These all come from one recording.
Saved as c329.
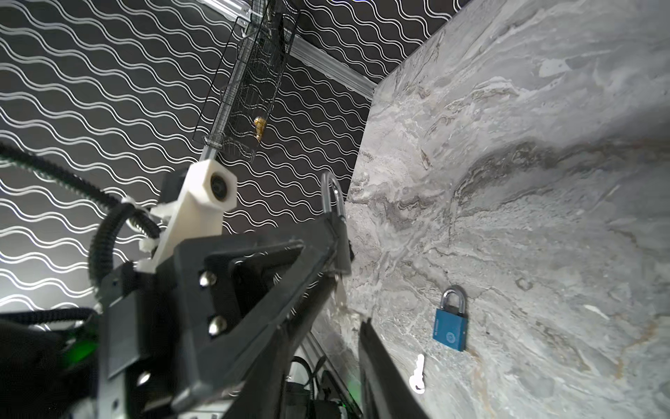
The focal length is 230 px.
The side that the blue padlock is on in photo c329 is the right.
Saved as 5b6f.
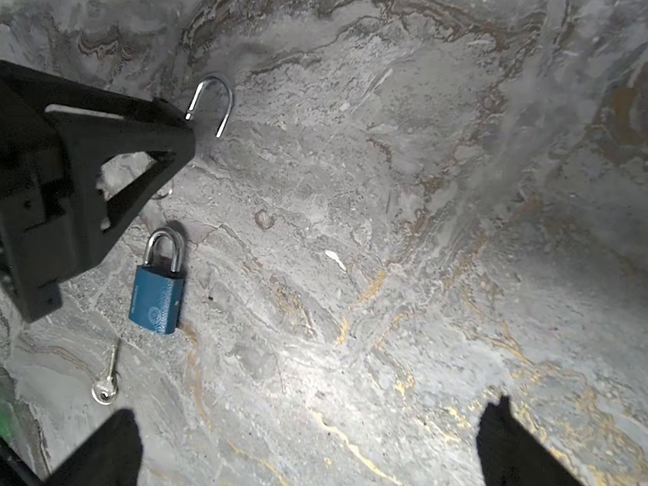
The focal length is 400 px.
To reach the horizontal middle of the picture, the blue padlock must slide right.
